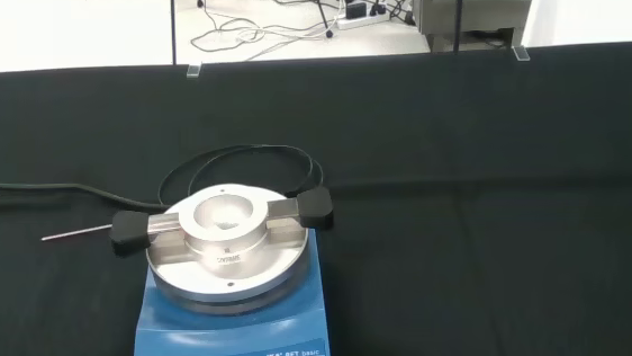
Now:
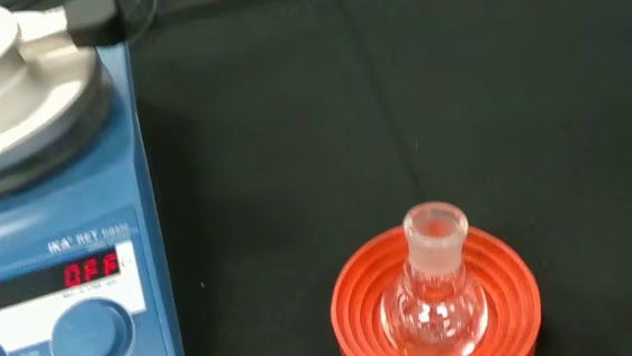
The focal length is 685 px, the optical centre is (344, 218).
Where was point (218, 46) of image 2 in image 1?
[366, 221]
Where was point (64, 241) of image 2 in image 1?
[277, 355]
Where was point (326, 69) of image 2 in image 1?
[444, 255]
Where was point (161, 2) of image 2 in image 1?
[325, 177]
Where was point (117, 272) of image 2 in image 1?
out of view
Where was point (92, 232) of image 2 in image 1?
[296, 352]
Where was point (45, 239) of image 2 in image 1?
[265, 351]
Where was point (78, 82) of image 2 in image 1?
[296, 249]
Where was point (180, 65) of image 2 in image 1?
[337, 231]
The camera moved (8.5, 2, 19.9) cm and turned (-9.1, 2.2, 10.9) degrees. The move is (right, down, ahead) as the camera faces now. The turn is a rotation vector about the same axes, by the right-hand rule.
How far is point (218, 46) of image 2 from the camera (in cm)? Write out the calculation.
In image 1: (366, 221)
Lens distortion: small
Corrected for the turn = (366, 221) rotated by (9.1, -2.2, -10.9) degrees = (330, 110)
Shift in x = 330 - 218 = 112 px
Pixels from centre = 330 - 344 = -14 px
Depth = (focal length · move right - pixels from centre · move ahead) / shift = (685 · 8.5 - (-14) · 19.9) / 112 = (5822.5 - (-278.6)) / 112 = 6101.1 / 112 = 54.5 cm
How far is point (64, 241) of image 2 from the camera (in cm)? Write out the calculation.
In image 1: (277, 355)
Lens distortion: small
Corrected for the turn = (277, 355) rotated by (9.1, -2.2, -10.9) degrees = (269, 258)
Shift in x = 269 - 64 = 205 px
Pixels from centre = 269 - 344 = -75 px
Depth = (focal length · move right - pixels from centre · move ahead) / shift = (685 · 8.5 - (-75) · 19.9) / 205 = (5822.5 - (-1492.5)) / 205 = 7315 / 205 = 35.7 cm
